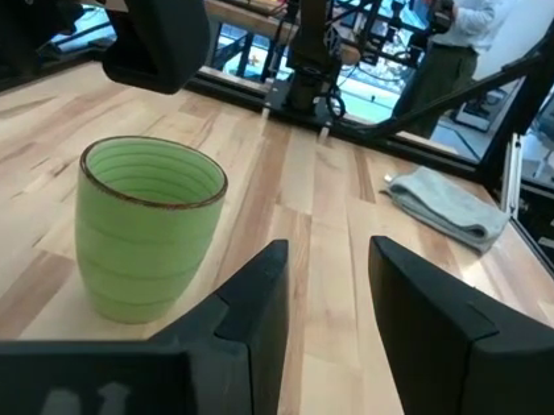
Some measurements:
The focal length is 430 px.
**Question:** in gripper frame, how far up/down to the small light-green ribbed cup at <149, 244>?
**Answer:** Move the gripper 5.9 centimeters down.

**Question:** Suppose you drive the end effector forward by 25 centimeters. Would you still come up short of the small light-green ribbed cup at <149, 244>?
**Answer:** nope

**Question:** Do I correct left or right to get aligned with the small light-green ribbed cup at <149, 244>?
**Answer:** Left, as far as I can tell.

